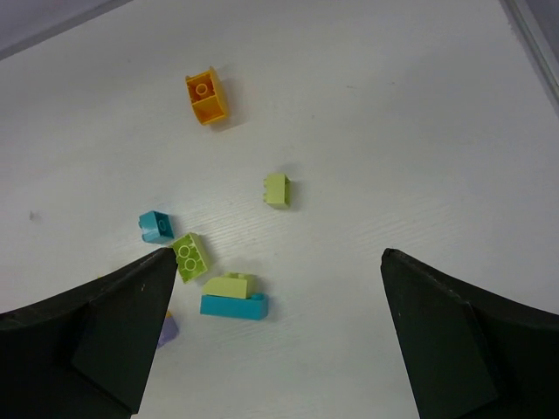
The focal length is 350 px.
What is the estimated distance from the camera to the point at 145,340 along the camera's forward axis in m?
0.118

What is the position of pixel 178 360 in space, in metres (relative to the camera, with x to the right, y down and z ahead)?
(-0.107, 0.168, 0.375)

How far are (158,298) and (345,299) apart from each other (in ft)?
0.829

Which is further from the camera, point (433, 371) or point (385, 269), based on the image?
point (385, 269)

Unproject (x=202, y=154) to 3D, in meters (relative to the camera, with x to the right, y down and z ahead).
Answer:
(-0.088, -0.064, 0.410)

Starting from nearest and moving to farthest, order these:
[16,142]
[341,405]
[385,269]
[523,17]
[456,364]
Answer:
[456,364], [385,269], [341,405], [523,17], [16,142]

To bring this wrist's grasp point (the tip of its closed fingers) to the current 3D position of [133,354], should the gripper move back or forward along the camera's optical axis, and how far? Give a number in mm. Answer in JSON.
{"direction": "back", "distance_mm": 40}

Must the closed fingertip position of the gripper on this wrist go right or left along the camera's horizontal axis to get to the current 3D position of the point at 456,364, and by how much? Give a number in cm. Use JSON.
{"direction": "right", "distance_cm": 4.5}

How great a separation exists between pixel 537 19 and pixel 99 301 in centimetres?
47.9

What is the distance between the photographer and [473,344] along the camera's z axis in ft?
0.253

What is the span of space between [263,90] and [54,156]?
0.296 meters

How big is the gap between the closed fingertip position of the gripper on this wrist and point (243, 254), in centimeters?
23.4

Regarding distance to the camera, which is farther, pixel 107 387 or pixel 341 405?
pixel 341 405

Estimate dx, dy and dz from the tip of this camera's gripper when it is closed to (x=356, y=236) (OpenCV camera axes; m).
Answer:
(0.083, 0.008, 0.207)

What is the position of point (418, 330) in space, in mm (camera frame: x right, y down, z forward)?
(45, 39, 108)

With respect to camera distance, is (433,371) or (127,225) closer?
(433,371)

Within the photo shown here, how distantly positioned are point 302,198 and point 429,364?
28.0cm

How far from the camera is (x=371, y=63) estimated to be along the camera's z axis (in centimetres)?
38.3

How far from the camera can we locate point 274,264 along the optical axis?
36.9 centimetres

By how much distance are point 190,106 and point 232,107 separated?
2.19 inches

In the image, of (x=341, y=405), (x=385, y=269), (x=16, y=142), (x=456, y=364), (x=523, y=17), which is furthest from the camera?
(x=16, y=142)

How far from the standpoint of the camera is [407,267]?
0.390 feet

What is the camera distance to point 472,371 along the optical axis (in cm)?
7.8

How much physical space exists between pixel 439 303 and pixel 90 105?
498 mm

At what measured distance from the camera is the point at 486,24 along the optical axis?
36.3 centimetres

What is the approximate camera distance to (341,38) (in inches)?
15.60

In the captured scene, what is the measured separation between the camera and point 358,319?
1.122ft
